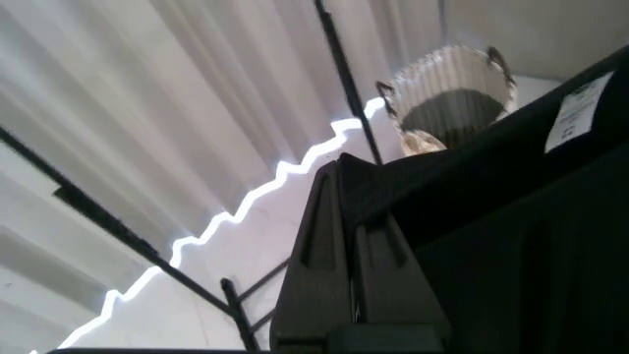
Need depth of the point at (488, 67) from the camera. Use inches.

Estimated at 34.8 in.

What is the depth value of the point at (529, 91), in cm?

140.8 cm or so.

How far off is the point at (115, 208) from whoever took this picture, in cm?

125.9 cm, roughly.

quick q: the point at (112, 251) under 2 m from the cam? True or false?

true

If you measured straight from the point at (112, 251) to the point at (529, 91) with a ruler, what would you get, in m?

Looks like 1.941 m.

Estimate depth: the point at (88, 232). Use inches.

Maybe 49.4 in.

